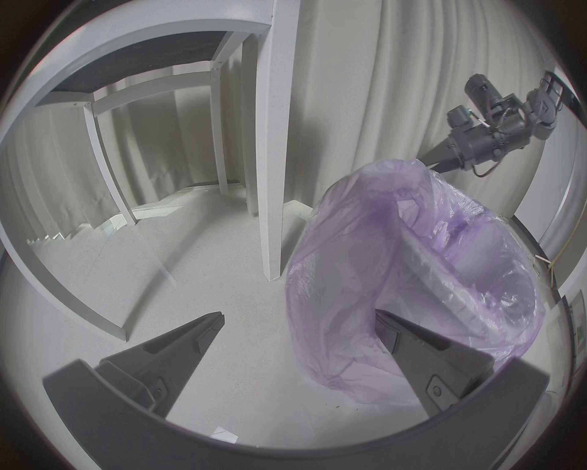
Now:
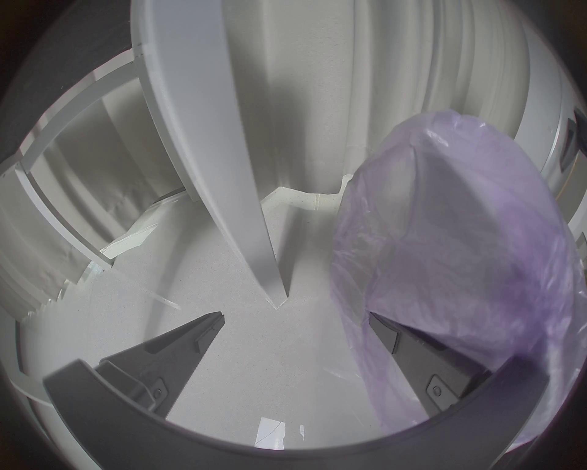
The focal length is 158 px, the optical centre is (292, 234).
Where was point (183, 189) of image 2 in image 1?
[216, 183]
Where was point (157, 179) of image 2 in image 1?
[197, 169]
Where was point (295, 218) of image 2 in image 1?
[298, 227]
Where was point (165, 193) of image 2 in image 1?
[200, 182]
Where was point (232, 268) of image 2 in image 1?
[241, 247]
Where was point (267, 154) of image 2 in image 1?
[289, 172]
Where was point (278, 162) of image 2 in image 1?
[296, 180]
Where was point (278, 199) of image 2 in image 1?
[290, 209]
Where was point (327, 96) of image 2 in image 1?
[341, 139]
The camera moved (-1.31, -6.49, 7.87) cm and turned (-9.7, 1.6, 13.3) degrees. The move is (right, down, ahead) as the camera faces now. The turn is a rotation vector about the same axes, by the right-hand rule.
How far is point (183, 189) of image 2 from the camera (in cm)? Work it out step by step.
Same point in image 1: (216, 183)
Lens distortion: too large to triangulate
Depth: about 41.6 cm
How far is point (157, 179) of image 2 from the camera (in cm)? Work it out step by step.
Same point in image 1: (197, 169)
Lens distortion: too large to triangulate
Depth: about 34.9 cm
